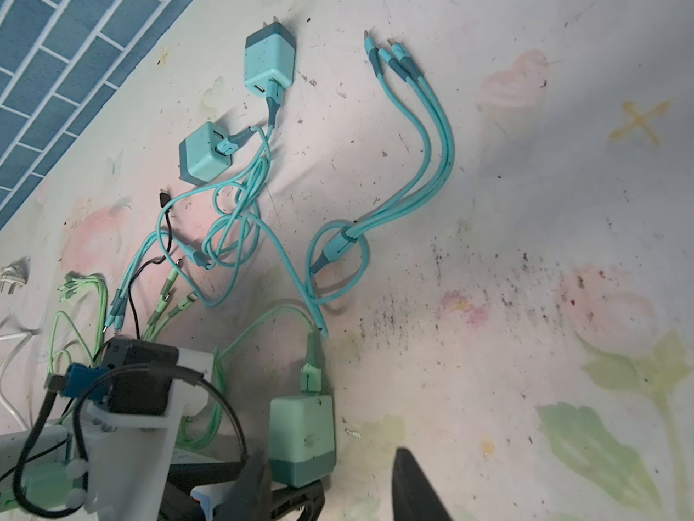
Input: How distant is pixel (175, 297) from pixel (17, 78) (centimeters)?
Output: 41.5cm
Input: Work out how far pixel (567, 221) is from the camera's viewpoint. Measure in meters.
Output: 0.204m
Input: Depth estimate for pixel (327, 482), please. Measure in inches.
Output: 9.8in
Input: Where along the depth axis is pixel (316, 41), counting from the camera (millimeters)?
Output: 321mm
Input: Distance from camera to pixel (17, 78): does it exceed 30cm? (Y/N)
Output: Y
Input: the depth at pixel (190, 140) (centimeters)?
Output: 34.8cm
